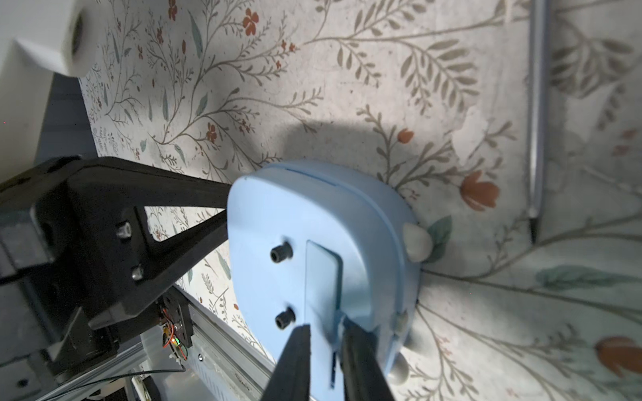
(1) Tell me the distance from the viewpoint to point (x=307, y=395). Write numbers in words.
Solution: seven centimetres
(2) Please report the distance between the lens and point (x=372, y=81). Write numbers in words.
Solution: eleven centimetres
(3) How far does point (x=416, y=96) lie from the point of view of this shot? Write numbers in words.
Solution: ten centimetres
